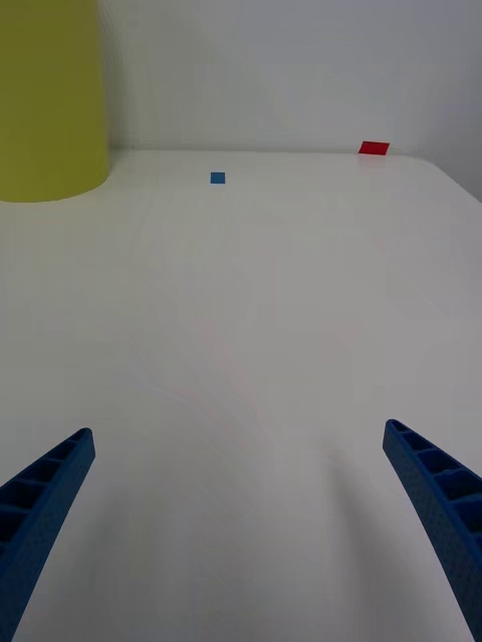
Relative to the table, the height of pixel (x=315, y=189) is 0 millimetres.
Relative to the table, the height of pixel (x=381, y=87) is 94 millimetres.
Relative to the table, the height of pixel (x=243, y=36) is 145 millimetres.
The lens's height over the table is 200 millimetres.
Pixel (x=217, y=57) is 121 millimetres above the table.
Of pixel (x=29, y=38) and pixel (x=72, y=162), pixel (x=29, y=38) is higher.
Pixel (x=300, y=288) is 0 millimetres above the table.
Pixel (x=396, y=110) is 66 millimetres above the table.
